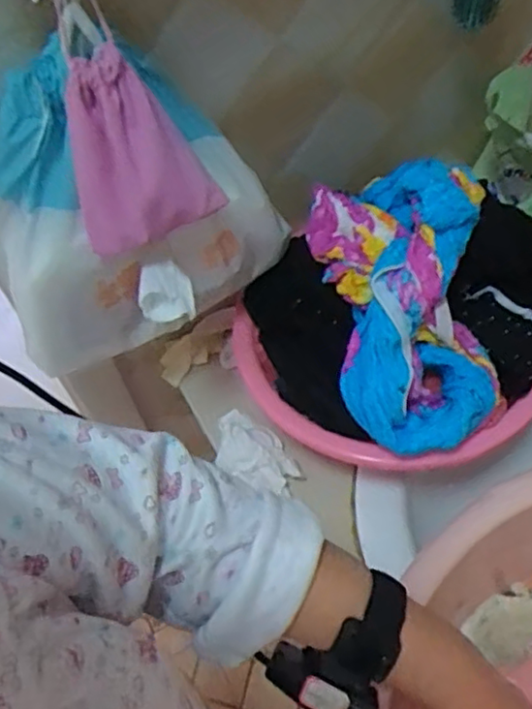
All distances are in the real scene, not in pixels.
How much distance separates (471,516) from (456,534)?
0.017 meters

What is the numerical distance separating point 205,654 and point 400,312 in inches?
11.94

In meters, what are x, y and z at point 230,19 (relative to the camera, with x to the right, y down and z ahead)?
(-0.031, -0.289, 0.550)

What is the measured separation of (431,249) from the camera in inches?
21.37

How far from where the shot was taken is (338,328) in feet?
2.038

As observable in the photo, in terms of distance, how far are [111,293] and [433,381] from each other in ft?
1.044

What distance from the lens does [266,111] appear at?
2.301ft

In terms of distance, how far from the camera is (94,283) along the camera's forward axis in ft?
1.772

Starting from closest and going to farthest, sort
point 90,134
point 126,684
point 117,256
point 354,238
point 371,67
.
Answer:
1. point 126,684
2. point 90,134
3. point 117,256
4. point 354,238
5. point 371,67

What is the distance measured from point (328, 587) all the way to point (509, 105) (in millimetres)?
594

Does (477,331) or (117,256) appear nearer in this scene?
(117,256)

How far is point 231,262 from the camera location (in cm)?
58.9

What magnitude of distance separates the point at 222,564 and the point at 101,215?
0.925 feet

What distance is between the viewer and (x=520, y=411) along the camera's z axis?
62.6 cm

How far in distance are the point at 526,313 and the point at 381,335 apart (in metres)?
0.166

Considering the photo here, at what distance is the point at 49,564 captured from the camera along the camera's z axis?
1.003 feet

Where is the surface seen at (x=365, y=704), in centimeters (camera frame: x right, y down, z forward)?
(6.0, 20.9, 40.1)

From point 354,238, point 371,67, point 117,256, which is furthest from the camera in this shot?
point 371,67

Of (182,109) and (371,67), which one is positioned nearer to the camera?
(182,109)

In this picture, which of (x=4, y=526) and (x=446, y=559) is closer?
(x=4, y=526)

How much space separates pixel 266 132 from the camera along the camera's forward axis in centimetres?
75.7

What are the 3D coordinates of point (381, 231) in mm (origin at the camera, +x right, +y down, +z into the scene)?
(104, -111, 577)

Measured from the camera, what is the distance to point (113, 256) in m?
0.520
